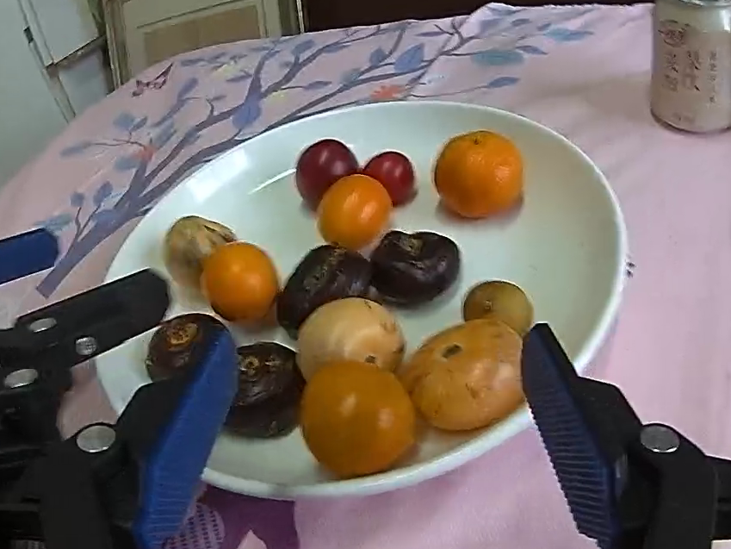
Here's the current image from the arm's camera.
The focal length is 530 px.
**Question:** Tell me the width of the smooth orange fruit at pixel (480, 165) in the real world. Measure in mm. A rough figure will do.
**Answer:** 45

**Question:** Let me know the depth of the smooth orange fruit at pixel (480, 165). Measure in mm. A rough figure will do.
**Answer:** 258

